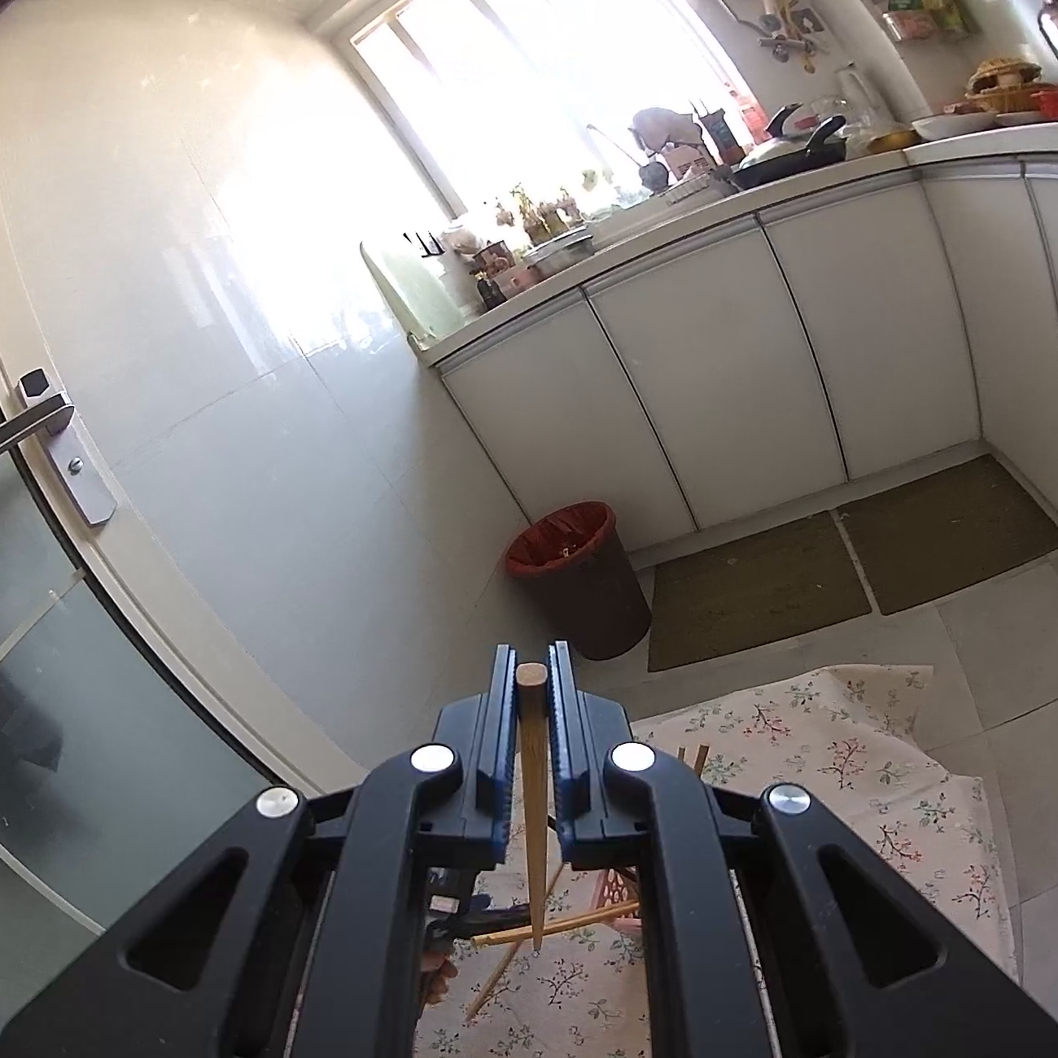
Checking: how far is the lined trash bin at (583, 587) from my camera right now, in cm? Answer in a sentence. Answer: Seen from the camera, the lined trash bin at (583, 587) lies at a depth of 103.9 centimetres.
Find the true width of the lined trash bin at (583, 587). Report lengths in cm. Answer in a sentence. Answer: Measured across, the lined trash bin at (583, 587) comes to 23.4 centimetres.
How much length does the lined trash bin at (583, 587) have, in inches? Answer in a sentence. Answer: Lengthwise, the lined trash bin at (583, 587) comes in at around 14.7 inches.
